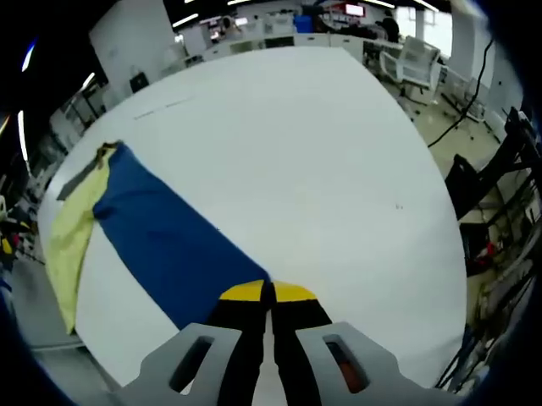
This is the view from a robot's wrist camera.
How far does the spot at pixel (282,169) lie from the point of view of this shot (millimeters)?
about 183 mm
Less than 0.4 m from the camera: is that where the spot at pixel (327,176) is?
yep
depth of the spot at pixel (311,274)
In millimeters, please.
about 123 mm
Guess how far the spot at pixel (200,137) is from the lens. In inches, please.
about 9.9 in
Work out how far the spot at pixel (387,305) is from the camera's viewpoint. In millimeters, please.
about 96 mm
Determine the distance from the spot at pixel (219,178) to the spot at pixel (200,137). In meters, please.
about 0.107 m
